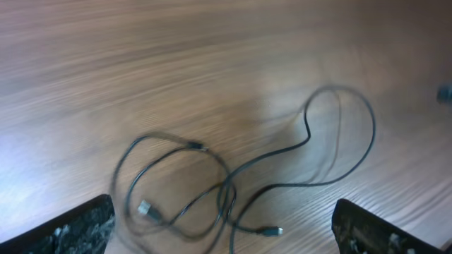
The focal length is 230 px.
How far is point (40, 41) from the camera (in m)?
0.27
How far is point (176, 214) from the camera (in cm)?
29.0
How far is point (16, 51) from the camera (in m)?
0.26
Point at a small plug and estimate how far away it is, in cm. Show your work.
Position in the image: (269, 231)
Opposite edges: (256, 231), (282, 231)
Size in pixels = 282 − 256 = 26 px
True size ≈ 3.9 cm
Distance from the camera = focal length × true size ÷ size in pixels = 230 × 3.9 ÷ 26 = 34.5 cm
